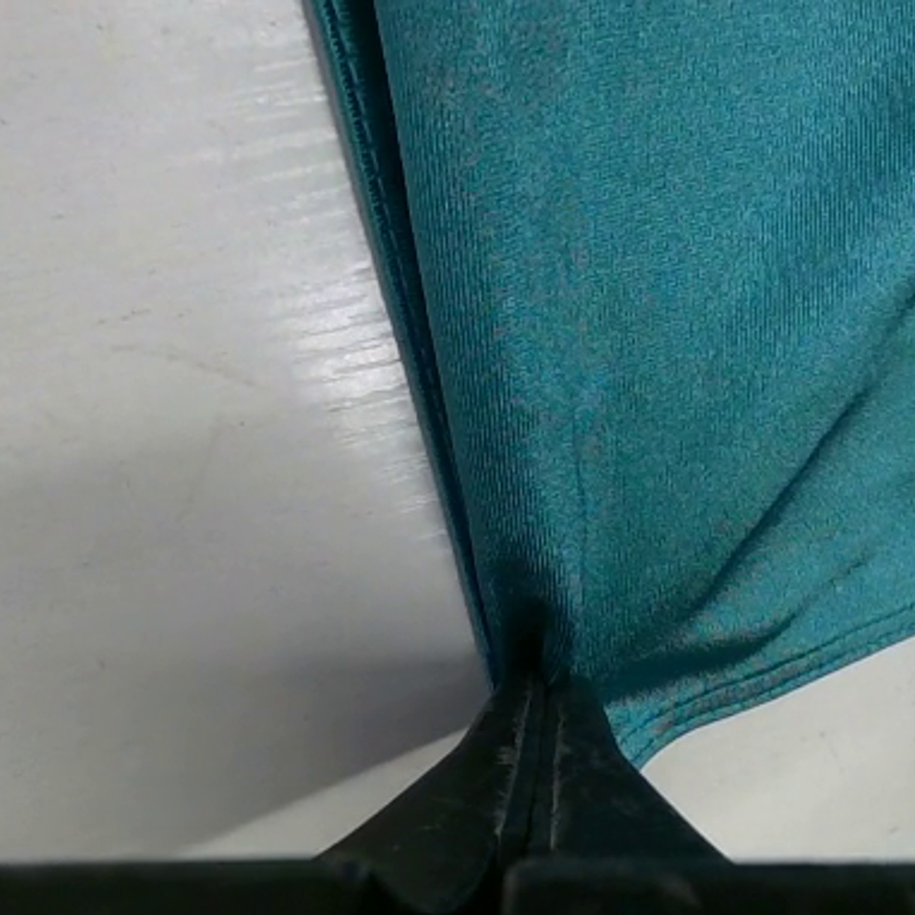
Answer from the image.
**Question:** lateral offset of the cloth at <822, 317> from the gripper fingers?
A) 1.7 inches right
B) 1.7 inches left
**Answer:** A

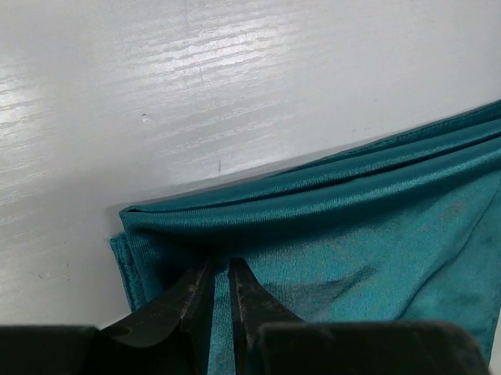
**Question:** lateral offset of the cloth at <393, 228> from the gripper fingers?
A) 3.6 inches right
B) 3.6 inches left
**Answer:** A

